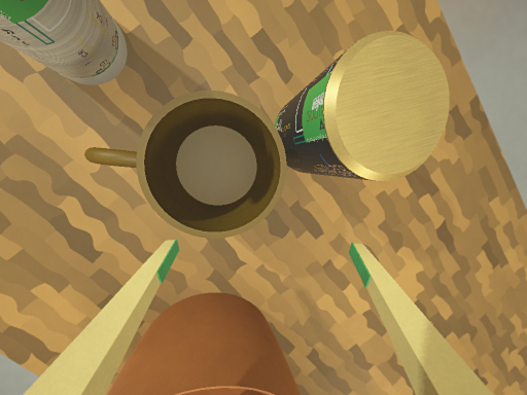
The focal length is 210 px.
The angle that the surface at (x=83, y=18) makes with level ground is 90 deg.
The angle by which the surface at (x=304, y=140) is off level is 90 deg.
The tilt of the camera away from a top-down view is 15 deg.
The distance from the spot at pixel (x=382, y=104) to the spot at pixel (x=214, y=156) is 13.9 cm.
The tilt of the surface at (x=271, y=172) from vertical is 2 deg.
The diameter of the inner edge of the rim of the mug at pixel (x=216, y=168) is 8.0 cm.
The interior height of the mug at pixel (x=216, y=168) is 7.2 cm.
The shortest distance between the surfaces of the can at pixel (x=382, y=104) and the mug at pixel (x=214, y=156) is 1.4 cm.
